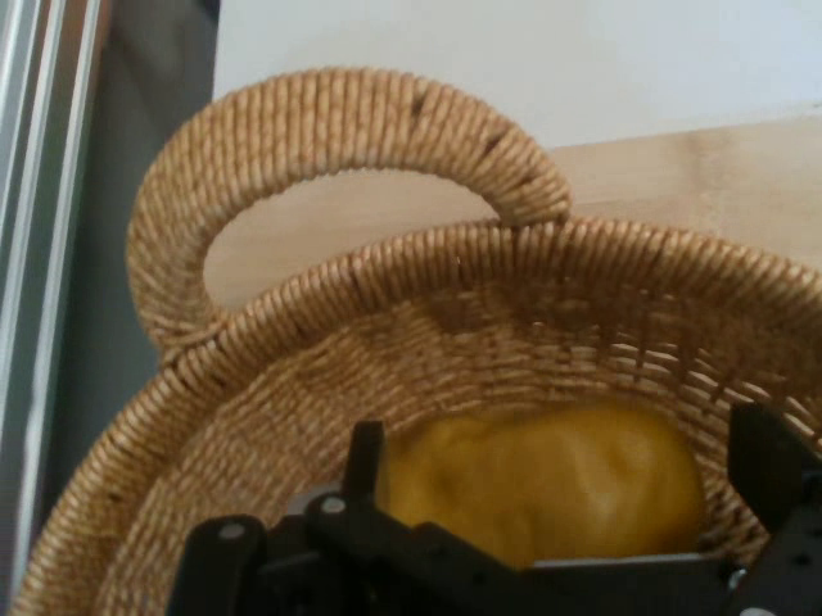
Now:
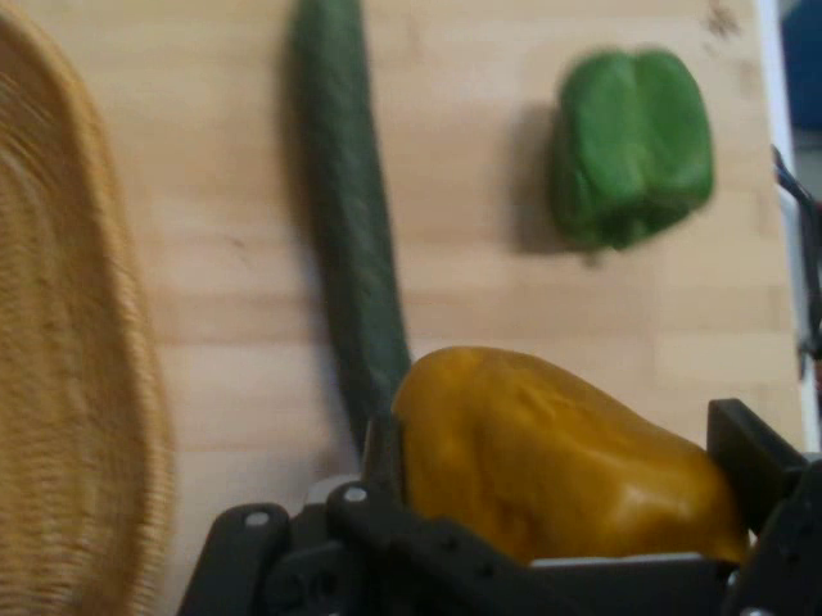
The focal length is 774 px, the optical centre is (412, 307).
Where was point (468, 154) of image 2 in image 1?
out of view
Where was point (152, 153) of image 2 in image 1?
out of view
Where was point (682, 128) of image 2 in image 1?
out of view
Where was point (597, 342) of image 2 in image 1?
out of view
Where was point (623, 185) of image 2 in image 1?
out of view
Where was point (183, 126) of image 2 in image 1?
out of view
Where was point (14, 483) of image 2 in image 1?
out of view
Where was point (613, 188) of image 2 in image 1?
out of view
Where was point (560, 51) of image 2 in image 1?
out of view
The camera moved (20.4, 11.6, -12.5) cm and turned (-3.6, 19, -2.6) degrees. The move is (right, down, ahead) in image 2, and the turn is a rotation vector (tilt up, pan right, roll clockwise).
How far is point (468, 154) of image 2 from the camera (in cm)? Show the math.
Match in image 1: out of view, so can't triangulate
Estimated depth ≈ 38.7 cm
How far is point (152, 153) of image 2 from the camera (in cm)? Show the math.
Match in image 1: out of view, so can't triangulate
Estimated depth ≈ 38.3 cm
